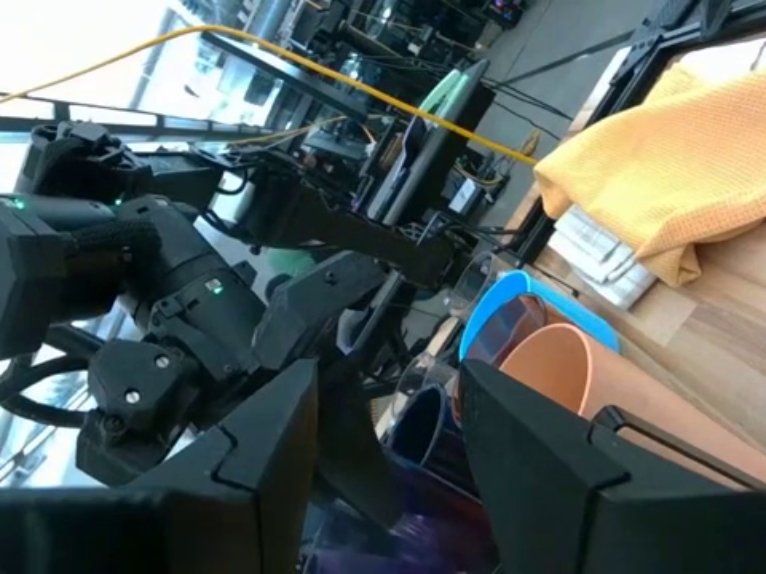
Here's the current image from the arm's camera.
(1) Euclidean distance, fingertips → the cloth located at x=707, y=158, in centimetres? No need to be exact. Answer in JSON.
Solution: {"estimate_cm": 44}
